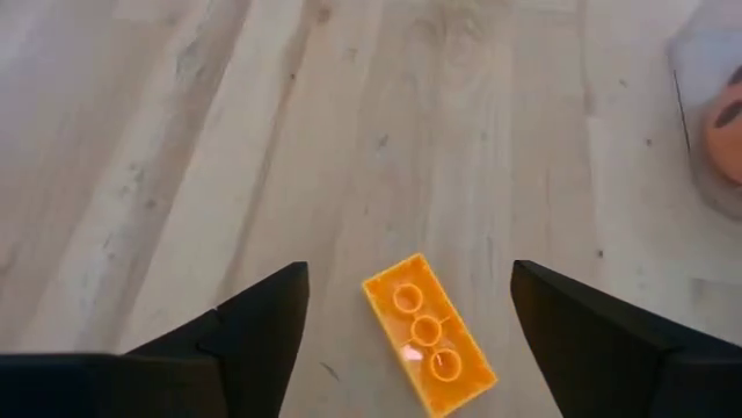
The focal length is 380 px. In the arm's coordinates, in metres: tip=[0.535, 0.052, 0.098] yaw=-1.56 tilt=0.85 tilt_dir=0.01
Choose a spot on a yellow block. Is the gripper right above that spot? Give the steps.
Yellow block: at (423, 334)
Where the gripper would land: (395, 323)
Error right in the picture ≈ 0.013 m
Error up in the picture ≈ -0.004 m
Picture right, in the arm's axes = (cos(yaw), sin(yaw)) = (cos(-1.56), sin(-1.56)) = (0.011, -1.000)
Picture up, in the arm's axes = (-sin(yaw), cos(yaw)) = (1.000, 0.011)
Move = error right * picture right + error up * picture up = 0.013 * (0.011, -1.000) + (-0.004) * (1.000, 0.011) = (-0.004, -0.013) m
Target = tip + move = (0.535, 0.052) + (-0.004, -0.013) = (0.531, 0.039) m
Distance to move = sqrt((-0.004)^2 + (-0.013)^2) = 0.014 m
Lined up (within 0.02 m)? 0.014 < 0.02, so yes
